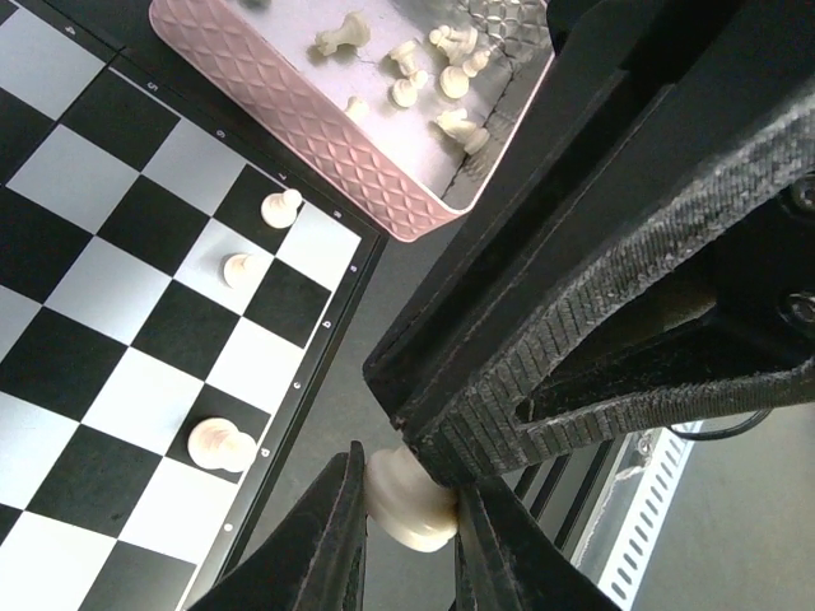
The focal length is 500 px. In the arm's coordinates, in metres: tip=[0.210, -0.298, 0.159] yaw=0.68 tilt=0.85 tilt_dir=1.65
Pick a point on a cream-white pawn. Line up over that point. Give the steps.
Cream-white pawn: at (217, 444)
Going straight down, the gripper lands at: (412, 481)
Error right in the image ≈ -0.013 m
Error up in the image ≈ 0.001 m
Image right, in the arm's axes = (cos(yaw), sin(yaw)) = (cos(0.68), sin(0.68)) = (0.778, 0.629)
Image up, in the arm's axes = (-sin(yaw), cos(yaw)) = (-0.629, 0.778)
Move = error right × image right + error up × image up = -0.013 × (0.778, 0.629) + 0.001 × (-0.629, 0.778) = (-0.011, -0.007) m
Target = tip + move = (0.210, -0.298) + (-0.011, -0.007) = (0.199, -0.305) m
Distance to move = √((-0.011)² + (-0.007)²) = 0.013 m
Already lined up (within 0.02 m)? 0.013 < 0.02, so yes
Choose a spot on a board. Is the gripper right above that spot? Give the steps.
Board: at (131, 344)
Going straight down, the gripper lands at: (412, 481)
Error right in the image ≈ -0.045 m
Error up in the image ≈ 0.039 m
Image right, in the arm's axes = (cos(yaw), sin(yaw)) = (cos(0.68), sin(0.68)) = (0.778, 0.629)
Image up, in the arm's axes = (-sin(yaw), cos(yaw)) = (-0.629, 0.778)
Move = error right × image right + error up × image up = -0.045 × (0.778, 0.629) + 0.039 × (-0.629, 0.778) = (-0.060, 0.002) m
Target = tip + move = (0.210, -0.298) + (-0.060, 0.002) = (0.150, -0.296) m
Distance to move = √((-0.060)² + 0.002²) = 0.060 m
Lined up (within 0.02 m)? 0.060 ≥ 0.02, so no
